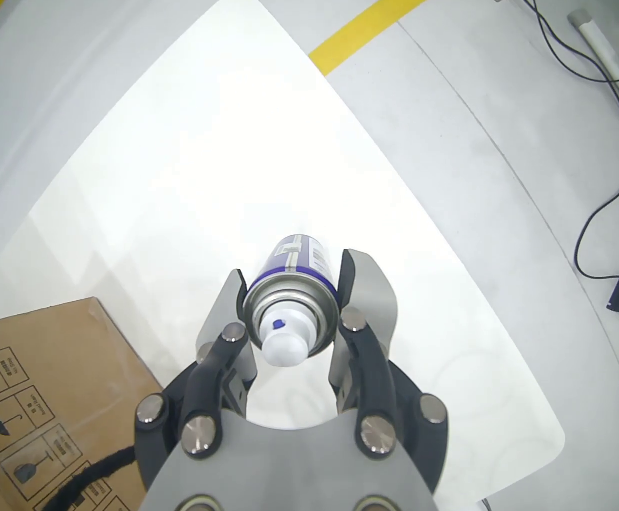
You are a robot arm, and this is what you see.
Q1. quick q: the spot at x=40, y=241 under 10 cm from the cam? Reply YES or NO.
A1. NO

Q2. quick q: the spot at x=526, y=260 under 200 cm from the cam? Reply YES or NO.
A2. YES

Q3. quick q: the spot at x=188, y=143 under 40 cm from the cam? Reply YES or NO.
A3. YES

